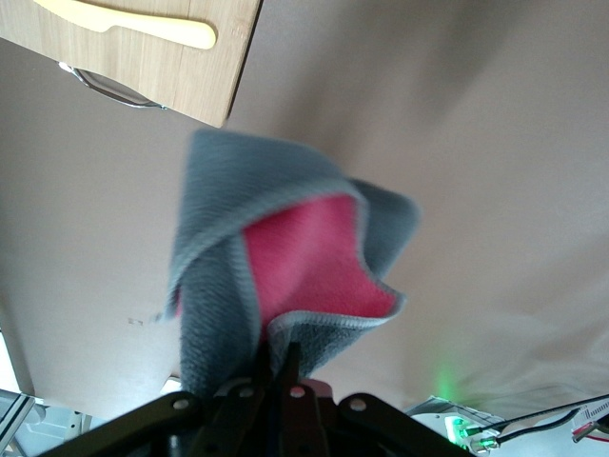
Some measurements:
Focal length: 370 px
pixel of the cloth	(x=285, y=257)
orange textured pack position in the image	No orange textured pack in view.
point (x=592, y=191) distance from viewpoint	40.9 centimeters.
